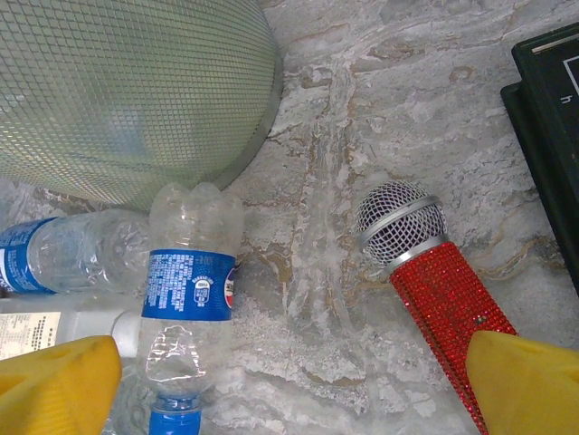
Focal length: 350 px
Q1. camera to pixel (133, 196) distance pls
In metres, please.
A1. 0.248

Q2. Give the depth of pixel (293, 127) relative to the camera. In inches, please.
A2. 10.8

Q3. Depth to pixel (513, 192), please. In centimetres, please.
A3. 20.4

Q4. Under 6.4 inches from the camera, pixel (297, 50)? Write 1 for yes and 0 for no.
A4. 0

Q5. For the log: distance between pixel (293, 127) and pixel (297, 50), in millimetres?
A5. 71

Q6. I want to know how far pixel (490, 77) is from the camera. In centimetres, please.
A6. 22.6

